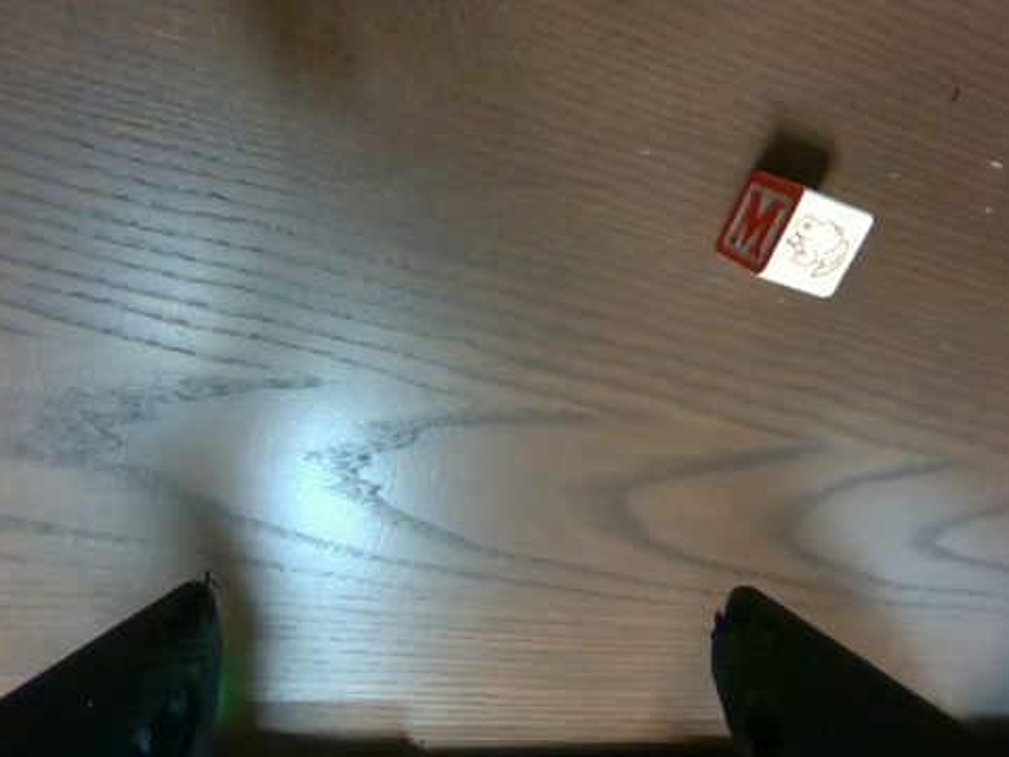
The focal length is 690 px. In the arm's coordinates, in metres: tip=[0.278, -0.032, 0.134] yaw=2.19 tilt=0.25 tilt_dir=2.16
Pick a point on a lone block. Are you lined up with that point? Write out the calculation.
Lone block: pixel (799, 234)
Spot straight below the gripper: (358, 288)
Offset right in the image ~ 0.135 m
Offset up in the image ~ 0.019 m
Image right, in the arm's axes = (cos(yaw), sin(yaw)) = (cos(2.19), sin(2.19)) = (-0.580, 0.814)
Image up, in the arm's axes = (-sin(yaw), cos(yaw)) = (-0.814, -0.580)
Move = offset right * image right + offset up * image up = 0.135 * (-0.580, 0.814) + 0.019 * (-0.814, -0.580) = (-0.094, 0.099) m
Goal = tip + move = (0.278, -0.032) + (-0.094, 0.099) = (0.184, 0.067) m
Length of the move = sqrt((-0.094)**2 + 0.099**2) = 0.137 m
Lined up (within 0.02 m)? 0.137 >= 0.02, so no
